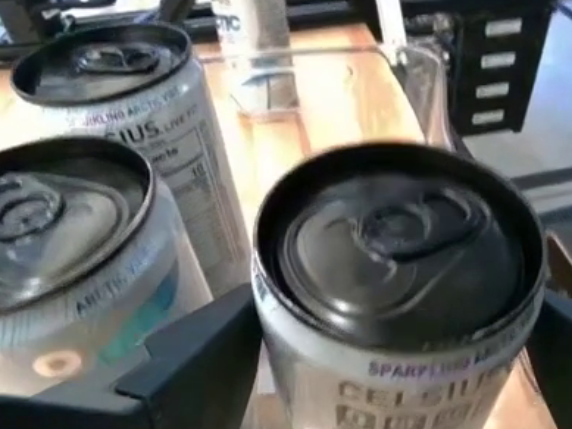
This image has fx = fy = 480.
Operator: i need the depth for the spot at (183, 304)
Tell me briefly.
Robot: It's roughly 0.108 metres from the lens.
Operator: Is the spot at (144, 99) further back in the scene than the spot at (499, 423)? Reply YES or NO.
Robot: NO
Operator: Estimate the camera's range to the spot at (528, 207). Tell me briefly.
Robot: Around 0.088 metres.
